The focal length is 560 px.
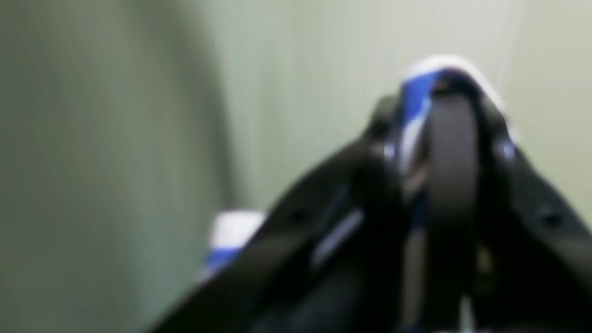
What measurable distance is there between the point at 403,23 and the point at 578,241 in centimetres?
17.2

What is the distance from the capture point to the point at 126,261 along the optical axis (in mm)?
200

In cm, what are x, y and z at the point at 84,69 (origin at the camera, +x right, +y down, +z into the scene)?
(-7.1, -3.4, 21.7)

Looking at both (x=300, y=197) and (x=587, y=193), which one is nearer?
(x=300, y=197)

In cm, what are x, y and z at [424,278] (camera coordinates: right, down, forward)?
(2.3, 2.0, 10.0)

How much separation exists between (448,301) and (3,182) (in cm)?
16.0

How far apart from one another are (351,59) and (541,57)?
3.34 inches

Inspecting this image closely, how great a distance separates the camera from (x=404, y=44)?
22.7 centimetres

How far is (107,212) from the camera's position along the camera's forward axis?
0.669 ft

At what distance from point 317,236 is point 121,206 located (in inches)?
5.29

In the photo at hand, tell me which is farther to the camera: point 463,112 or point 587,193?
point 587,193

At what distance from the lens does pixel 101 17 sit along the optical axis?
222 millimetres

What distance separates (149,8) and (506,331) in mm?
184

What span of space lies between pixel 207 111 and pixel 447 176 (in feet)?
0.44

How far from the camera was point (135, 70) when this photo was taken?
218mm

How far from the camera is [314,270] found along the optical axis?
0.08 meters

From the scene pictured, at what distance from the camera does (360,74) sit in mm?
222

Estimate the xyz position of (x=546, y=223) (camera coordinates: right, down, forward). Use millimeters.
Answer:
(38, 9, 80)

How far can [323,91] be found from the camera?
22.0cm

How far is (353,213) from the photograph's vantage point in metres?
0.09

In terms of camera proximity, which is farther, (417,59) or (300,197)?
(417,59)
